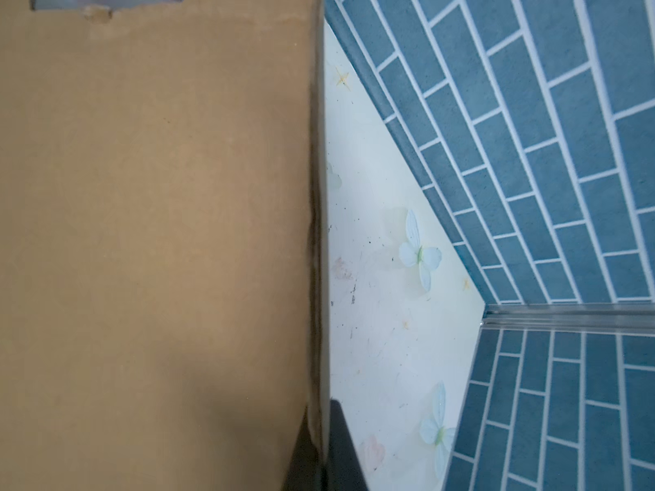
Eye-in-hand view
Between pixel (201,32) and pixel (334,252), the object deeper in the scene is pixel (334,252).
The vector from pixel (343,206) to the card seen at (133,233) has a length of 25.4 cm.
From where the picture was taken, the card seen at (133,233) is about 10.6 cm away.
